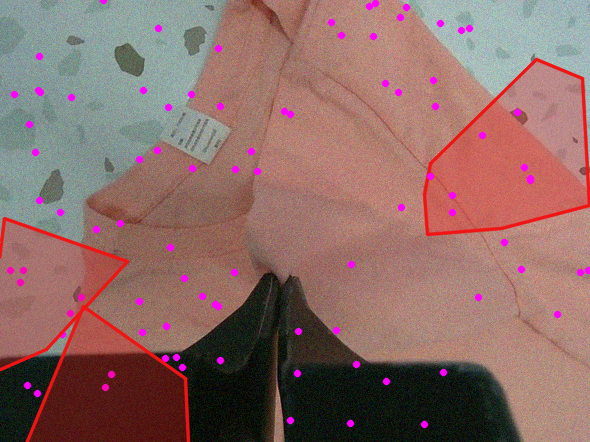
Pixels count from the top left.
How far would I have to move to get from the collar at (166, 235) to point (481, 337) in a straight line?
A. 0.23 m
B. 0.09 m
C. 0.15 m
A.
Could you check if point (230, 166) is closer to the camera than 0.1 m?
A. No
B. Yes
A.
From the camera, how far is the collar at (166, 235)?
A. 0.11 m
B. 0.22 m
B.
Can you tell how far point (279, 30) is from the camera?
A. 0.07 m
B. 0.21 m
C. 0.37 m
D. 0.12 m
B.
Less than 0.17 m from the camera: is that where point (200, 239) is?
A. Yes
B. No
B.
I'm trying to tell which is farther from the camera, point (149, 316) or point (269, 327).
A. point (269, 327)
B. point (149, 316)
B.
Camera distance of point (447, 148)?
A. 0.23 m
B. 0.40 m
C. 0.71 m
A.
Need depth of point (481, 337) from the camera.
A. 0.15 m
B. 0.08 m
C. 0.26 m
C.
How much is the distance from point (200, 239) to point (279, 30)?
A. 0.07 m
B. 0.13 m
B.
